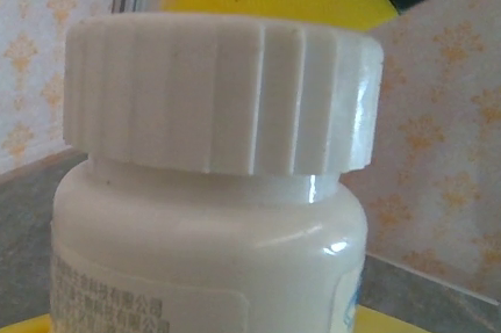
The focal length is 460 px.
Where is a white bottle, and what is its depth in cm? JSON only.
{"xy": [208, 230], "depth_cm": 4.7}
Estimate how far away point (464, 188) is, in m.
0.617
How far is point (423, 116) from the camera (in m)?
0.616
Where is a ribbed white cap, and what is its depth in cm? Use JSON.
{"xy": [172, 91], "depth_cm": 4.5}
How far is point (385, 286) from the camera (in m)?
0.547
